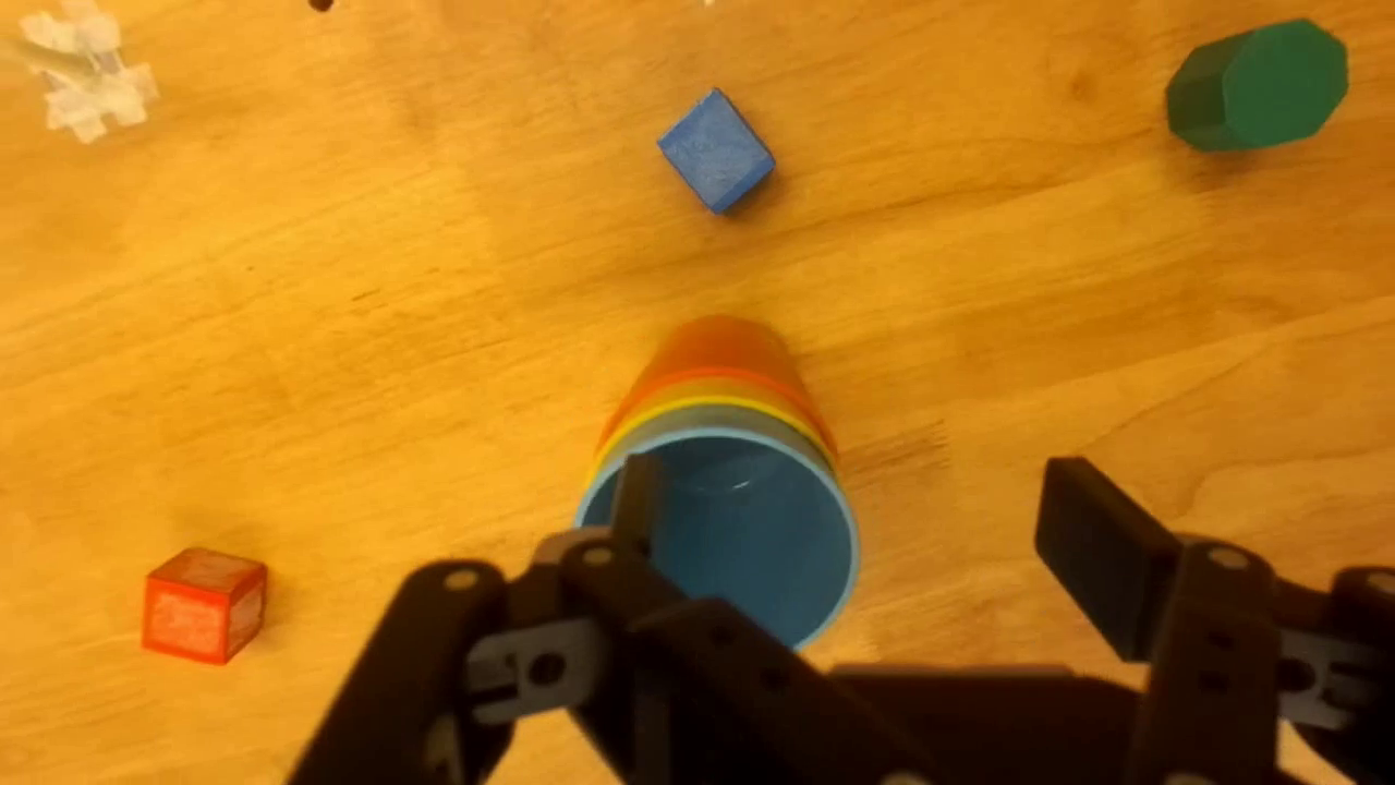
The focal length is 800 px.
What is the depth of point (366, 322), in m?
0.332
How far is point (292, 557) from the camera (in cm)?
36.2
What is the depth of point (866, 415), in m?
0.331
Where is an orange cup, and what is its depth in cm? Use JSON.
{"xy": [728, 347], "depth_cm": 26.3}
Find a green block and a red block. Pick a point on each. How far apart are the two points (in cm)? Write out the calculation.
Green block: at (1257, 88), depth: about 25.7 cm
Red block: at (205, 590), depth: about 33.7 cm
Gap in the image plane: about 42.7 cm
Depth gap = 33.7 - 25.7 = 8.0 cm
Distance = sqrt(gap in the image plane^2 + depth gap^2) = sqrt(42.7^2 + 8.0^2) = 43.4 cm
